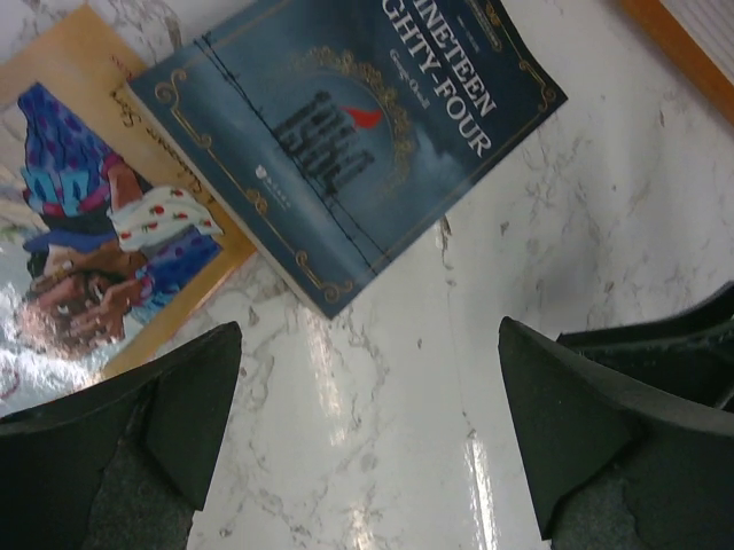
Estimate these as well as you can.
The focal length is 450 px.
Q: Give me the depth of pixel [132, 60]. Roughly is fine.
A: approx. 20 centimetres
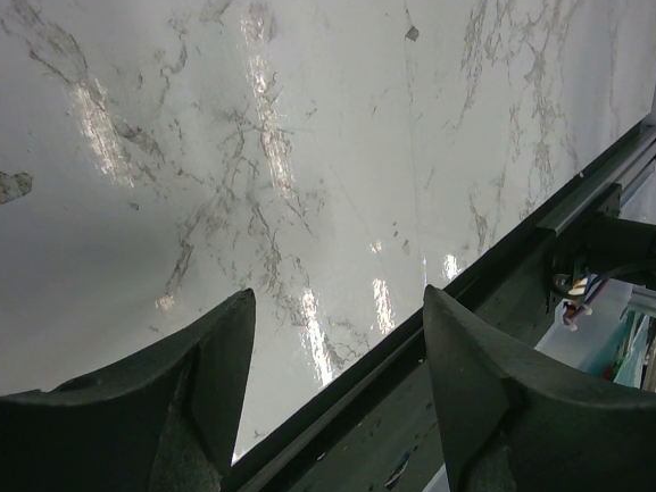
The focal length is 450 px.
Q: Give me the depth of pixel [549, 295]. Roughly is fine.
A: approx. 43 centimetres
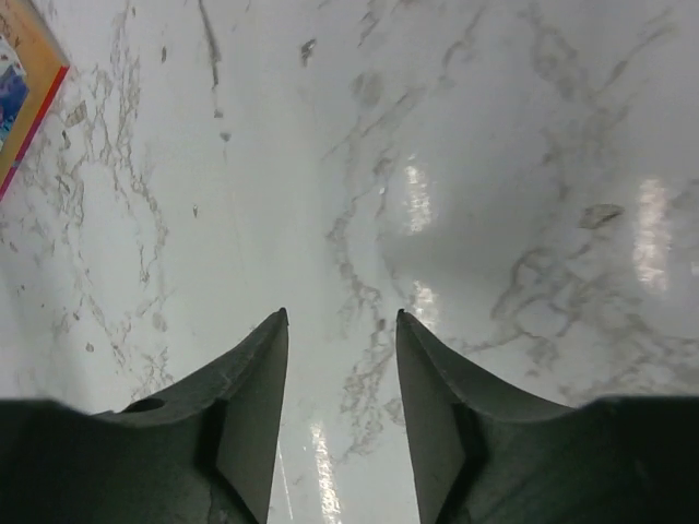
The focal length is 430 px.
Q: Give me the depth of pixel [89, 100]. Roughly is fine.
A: approx. 25 centimetres
